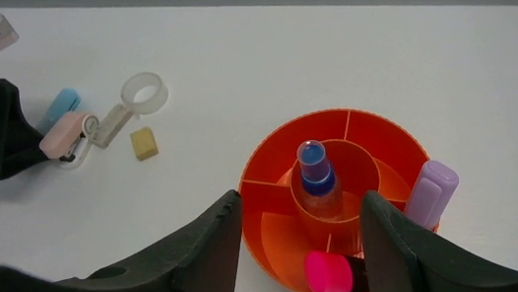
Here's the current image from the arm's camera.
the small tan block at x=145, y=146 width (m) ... 0.026
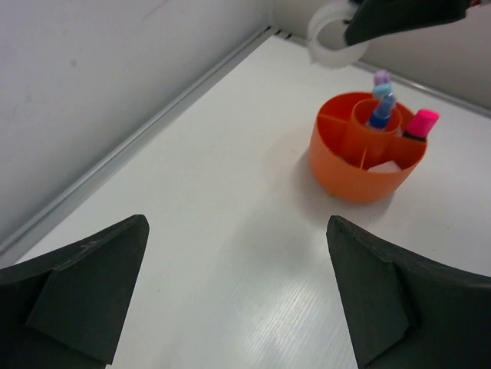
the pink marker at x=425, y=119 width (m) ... 0.026
